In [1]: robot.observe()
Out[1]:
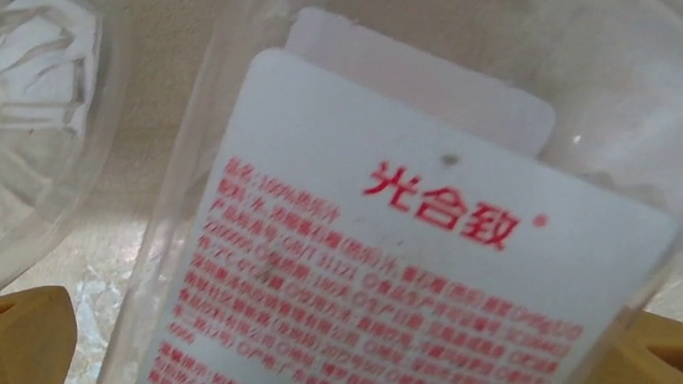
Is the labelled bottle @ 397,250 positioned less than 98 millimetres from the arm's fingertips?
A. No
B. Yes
B.
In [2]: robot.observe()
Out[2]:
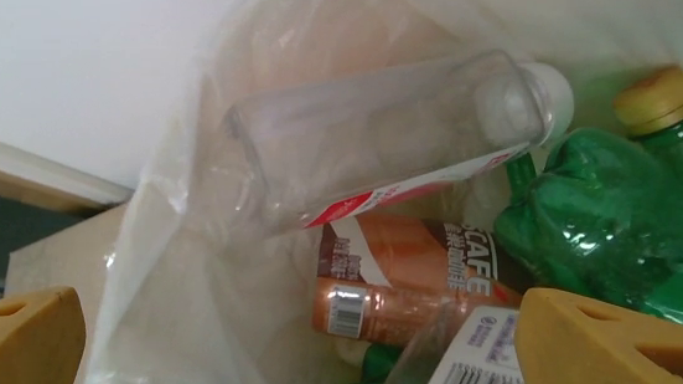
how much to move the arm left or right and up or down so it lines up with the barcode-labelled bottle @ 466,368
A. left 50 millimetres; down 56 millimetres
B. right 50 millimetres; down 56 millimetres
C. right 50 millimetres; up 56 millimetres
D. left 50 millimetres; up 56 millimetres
B.
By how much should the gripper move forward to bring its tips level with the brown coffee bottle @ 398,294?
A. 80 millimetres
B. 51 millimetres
A.
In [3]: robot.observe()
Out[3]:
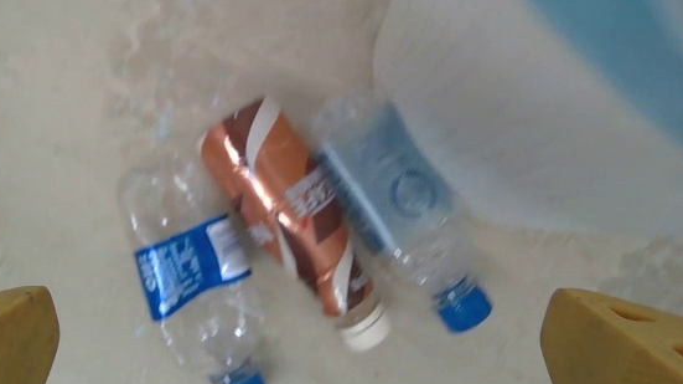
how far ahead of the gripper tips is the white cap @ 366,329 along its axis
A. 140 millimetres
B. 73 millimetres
A.
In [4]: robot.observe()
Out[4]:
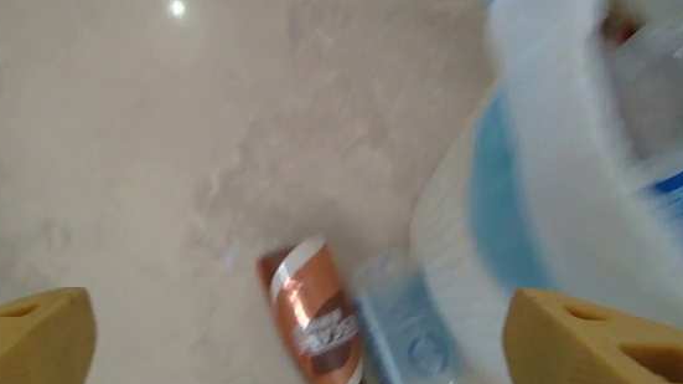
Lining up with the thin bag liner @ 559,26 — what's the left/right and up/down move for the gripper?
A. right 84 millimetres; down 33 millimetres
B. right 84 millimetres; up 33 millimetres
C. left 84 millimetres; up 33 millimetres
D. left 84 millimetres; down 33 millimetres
B.
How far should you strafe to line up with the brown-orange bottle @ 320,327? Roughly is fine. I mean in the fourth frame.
right 14 millimetres
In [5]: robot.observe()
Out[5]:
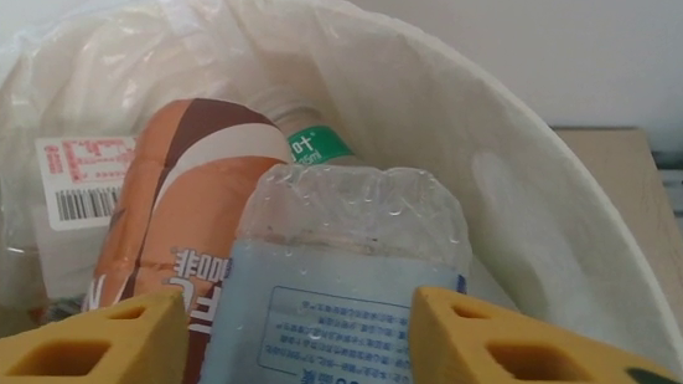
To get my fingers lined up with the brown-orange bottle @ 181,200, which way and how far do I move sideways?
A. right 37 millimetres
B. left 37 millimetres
B.
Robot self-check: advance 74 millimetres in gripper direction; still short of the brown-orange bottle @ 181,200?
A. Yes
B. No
B.
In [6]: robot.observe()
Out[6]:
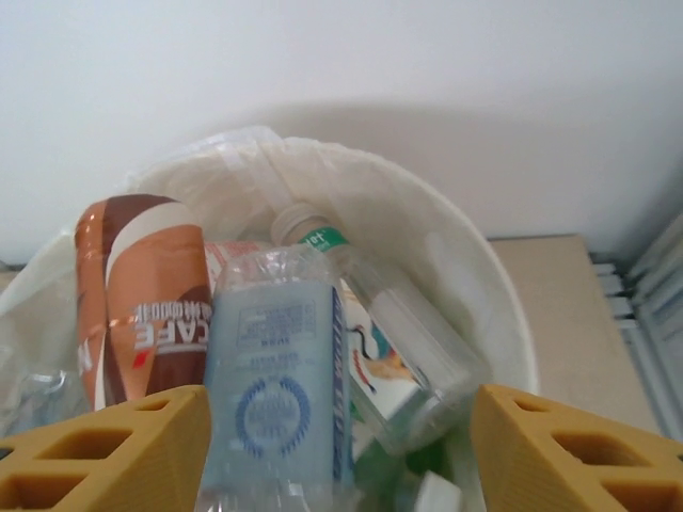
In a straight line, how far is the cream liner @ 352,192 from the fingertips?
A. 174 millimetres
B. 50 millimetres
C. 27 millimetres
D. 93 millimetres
A.
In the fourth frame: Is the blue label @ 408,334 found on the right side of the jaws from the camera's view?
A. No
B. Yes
B.
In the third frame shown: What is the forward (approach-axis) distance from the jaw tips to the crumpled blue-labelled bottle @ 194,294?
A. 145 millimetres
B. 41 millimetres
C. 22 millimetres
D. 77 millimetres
A.
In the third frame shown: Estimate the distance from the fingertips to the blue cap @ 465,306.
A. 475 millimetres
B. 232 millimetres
B.
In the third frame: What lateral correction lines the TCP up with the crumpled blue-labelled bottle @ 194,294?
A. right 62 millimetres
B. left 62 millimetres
B.
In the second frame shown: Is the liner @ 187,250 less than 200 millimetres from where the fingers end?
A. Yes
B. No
A.
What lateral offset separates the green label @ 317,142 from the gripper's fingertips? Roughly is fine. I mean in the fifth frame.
right 7 millimetres
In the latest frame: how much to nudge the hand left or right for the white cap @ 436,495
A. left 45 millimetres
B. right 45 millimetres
B.
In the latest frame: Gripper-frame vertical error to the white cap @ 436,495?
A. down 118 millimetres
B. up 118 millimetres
A.
